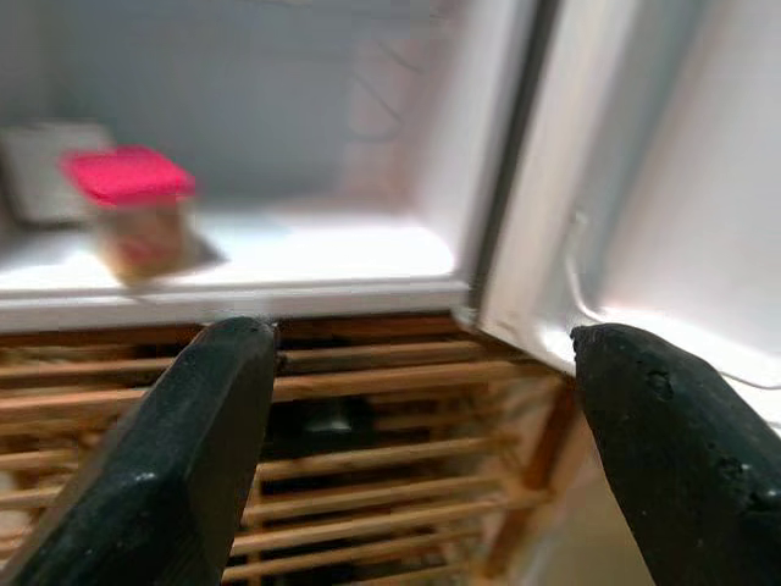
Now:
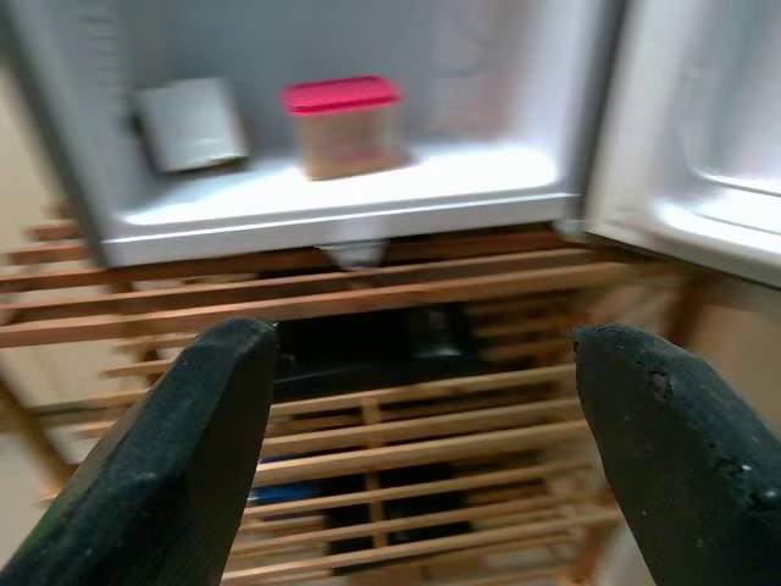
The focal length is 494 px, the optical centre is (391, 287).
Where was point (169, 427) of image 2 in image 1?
on the gripper
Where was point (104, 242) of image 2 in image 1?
out of view
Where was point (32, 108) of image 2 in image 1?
out of view
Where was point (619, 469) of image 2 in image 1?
on the gripper
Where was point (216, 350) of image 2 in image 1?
on the gripper
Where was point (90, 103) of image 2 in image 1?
out of view
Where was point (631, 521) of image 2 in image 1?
on the gripper
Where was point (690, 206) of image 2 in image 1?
hidden
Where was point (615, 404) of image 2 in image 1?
on the gripper
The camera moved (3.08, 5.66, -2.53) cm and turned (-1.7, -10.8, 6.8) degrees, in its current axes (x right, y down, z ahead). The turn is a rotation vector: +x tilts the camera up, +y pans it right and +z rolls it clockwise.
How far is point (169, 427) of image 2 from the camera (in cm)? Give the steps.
Same point in image 1: it moves with the camera, so can't triangulate
Depth by eye ≈ 6.1 cm
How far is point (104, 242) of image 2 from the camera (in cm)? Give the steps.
Same point in image 1: out of view, so can't triangulate
Depth by eye ≈ 39.0 cm
